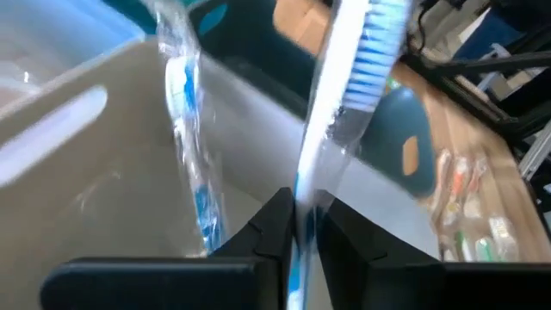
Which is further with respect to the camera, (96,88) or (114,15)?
(114,15)

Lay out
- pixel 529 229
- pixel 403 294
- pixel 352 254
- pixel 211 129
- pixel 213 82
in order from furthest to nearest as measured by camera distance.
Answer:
pixel 529 229
pixel 211 129
pixel 213 82
pixel 352 254
pixel 403 294

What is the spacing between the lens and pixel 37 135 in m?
0.108

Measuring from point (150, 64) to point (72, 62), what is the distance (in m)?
0.079

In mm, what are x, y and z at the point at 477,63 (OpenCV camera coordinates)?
(377, -177, 519)

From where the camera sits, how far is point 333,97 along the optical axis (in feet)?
0.247

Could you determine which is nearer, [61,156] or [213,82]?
[61,156]

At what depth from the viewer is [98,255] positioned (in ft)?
0.469

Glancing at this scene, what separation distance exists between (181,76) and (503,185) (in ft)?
1.753

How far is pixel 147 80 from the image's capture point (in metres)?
0.148

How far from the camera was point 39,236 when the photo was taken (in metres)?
0.135

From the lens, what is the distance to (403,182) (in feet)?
0.732

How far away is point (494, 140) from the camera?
55.5cm

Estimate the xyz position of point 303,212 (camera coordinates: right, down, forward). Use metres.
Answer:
(0.008, 0.017, 0.088)

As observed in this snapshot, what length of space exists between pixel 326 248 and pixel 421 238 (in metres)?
0.105

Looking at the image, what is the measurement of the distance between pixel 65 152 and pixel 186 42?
0.077 meters

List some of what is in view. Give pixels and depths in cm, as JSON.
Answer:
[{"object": "blue toothbrush", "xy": [357, 64], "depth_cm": 7.2}]

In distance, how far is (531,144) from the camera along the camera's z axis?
0.550 m
